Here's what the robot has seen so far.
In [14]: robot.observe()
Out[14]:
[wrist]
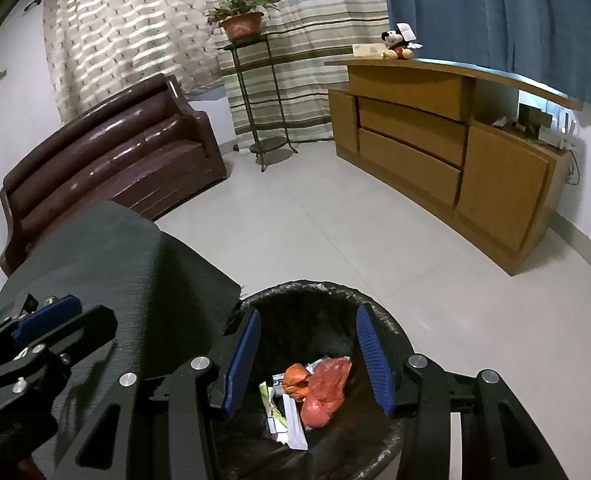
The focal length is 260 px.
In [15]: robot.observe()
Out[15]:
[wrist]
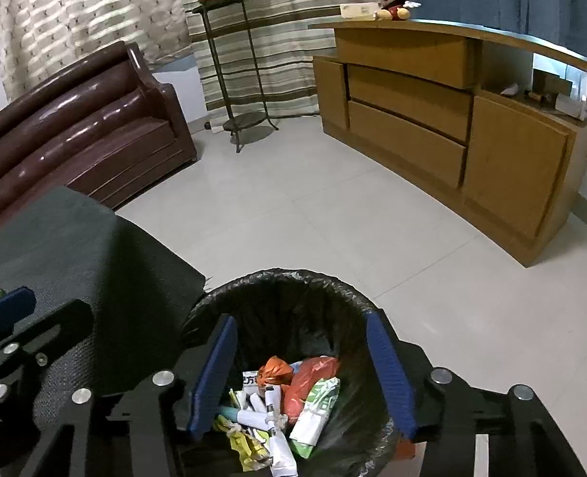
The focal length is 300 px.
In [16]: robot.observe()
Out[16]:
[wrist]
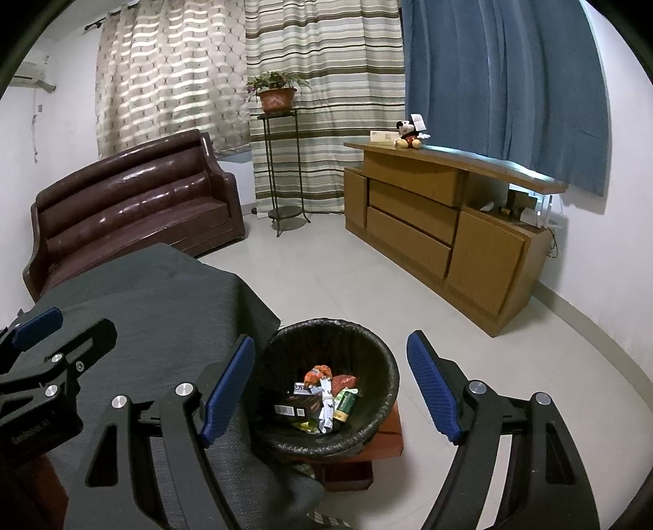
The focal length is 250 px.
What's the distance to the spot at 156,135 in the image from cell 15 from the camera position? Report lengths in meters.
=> 1.49 meters
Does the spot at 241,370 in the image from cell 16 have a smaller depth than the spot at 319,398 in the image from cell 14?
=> yes
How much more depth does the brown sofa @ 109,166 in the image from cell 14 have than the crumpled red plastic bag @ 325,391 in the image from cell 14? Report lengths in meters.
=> 1.27 meters
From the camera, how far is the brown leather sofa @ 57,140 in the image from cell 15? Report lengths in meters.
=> 1.45 meters
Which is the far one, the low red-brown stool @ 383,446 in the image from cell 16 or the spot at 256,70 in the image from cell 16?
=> the spot at 256,70 in the image from cell 16
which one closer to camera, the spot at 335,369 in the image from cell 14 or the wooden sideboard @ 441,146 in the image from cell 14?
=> the spot at 335,369 in the image from cell 14
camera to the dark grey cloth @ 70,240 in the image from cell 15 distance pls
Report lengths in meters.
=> 0.23 meters
